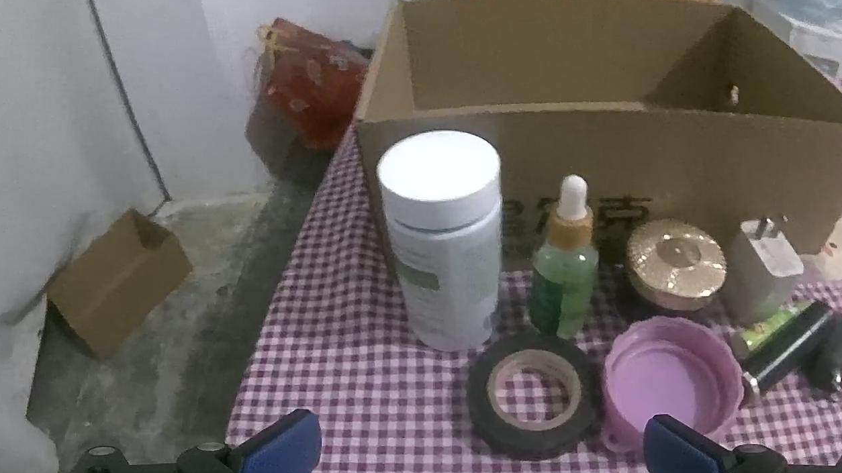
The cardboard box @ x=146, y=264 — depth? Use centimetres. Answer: 81.3 cm
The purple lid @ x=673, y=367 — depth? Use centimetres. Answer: 24.3 cm
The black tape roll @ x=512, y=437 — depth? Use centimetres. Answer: 21.3 cm
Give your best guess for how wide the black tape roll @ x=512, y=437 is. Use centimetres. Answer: 6.0 cm
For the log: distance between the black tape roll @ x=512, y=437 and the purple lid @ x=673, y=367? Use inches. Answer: 3.7 in
